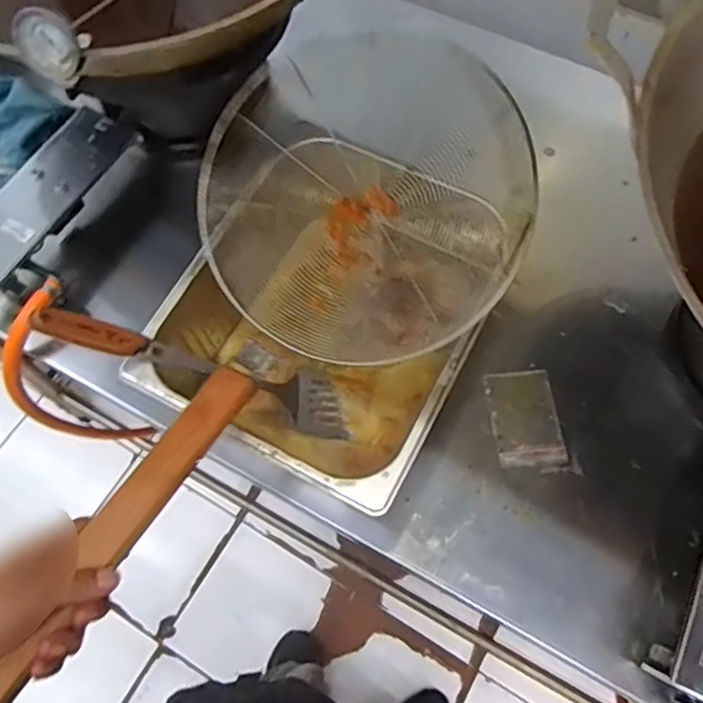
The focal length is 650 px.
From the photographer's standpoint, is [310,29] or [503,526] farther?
[310,29]

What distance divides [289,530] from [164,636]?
1.136ft

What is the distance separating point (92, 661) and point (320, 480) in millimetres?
1134

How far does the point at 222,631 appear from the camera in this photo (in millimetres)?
1429

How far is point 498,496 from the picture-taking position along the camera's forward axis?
66.4 centimetres

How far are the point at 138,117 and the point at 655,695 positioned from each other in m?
0.823

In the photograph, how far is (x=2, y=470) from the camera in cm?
161.3

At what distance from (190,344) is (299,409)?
12.6cm

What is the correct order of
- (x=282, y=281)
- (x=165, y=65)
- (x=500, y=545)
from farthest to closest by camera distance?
1. (x=282, y=281)
2. (x=500, y=545)
3. (x=165, y=65)

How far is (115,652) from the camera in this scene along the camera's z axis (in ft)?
4.540

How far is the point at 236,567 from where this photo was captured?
1.477 meters

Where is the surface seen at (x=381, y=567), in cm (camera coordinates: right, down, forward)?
(6.6, 47.4, 142.6)

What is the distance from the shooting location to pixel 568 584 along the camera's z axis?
63.2 cm

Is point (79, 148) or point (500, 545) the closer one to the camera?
point (500, 545)

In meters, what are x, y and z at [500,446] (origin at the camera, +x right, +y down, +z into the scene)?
(0.157, 0.100, 0.684)

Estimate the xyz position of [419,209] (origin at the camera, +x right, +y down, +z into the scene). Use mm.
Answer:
(63, -131, 600)

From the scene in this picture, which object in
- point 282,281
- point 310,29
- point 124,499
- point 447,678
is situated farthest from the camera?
point 447,678

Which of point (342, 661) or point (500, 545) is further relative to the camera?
point (342, 661)

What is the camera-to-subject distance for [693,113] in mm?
558

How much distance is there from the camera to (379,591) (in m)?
1.421

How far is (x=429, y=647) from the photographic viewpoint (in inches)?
55.13

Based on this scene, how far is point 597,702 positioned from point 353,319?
106.4 centimetres

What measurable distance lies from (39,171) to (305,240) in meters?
0.316
